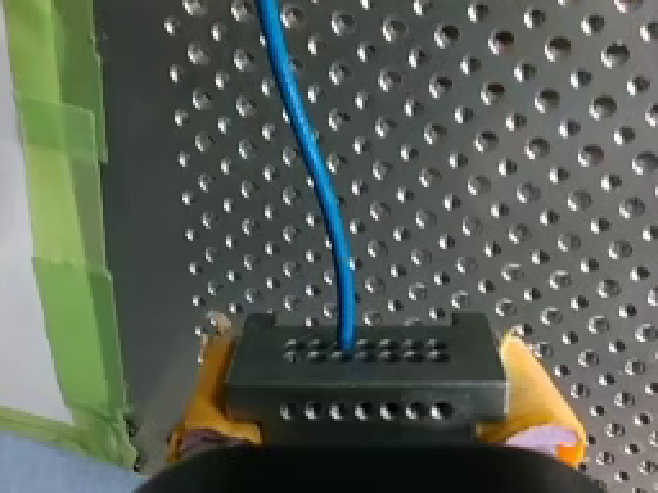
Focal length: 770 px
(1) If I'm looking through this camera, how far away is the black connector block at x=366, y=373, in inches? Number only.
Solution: 4.7
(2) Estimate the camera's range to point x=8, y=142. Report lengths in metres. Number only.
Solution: 0.373
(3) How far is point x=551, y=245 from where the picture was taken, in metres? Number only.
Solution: 0.323
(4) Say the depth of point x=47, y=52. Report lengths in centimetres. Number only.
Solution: 34.0
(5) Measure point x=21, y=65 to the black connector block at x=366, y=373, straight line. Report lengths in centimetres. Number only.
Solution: 28.5
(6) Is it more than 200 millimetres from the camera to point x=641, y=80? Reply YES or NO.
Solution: YES
